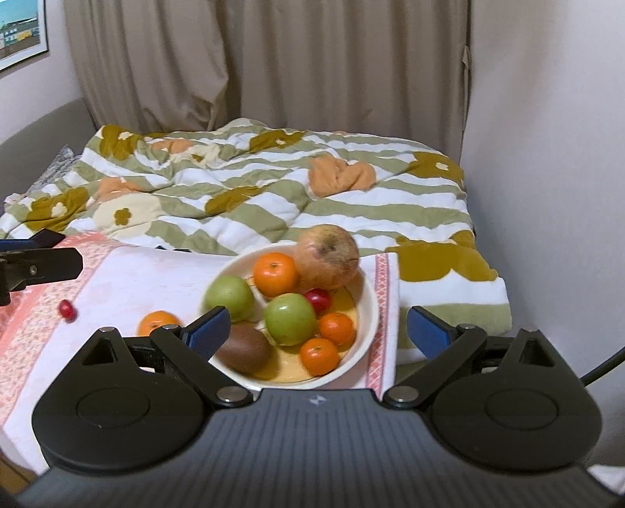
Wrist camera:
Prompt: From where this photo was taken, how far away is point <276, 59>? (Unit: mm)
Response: 1187

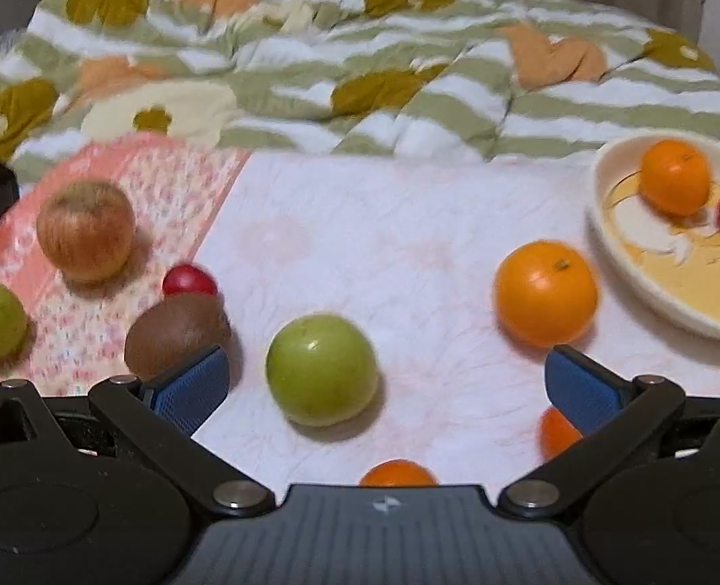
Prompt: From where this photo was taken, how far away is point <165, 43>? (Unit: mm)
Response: 886

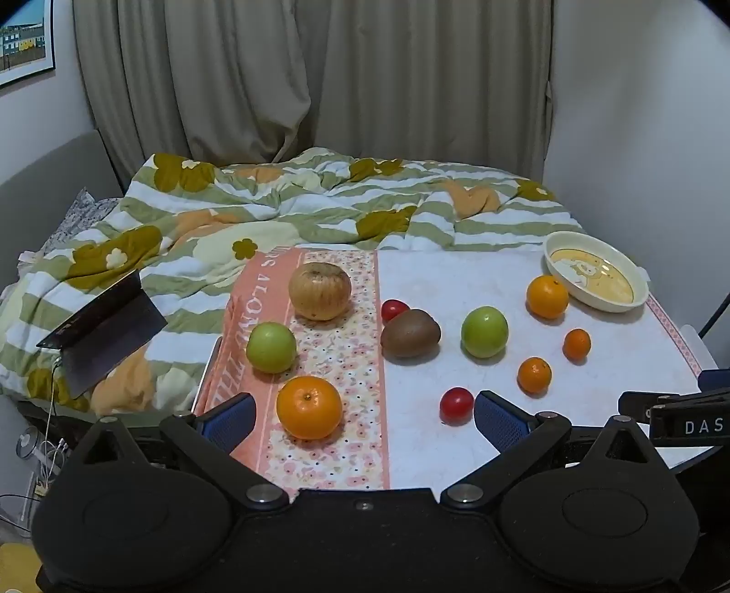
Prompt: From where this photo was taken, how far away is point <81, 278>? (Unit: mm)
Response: 683

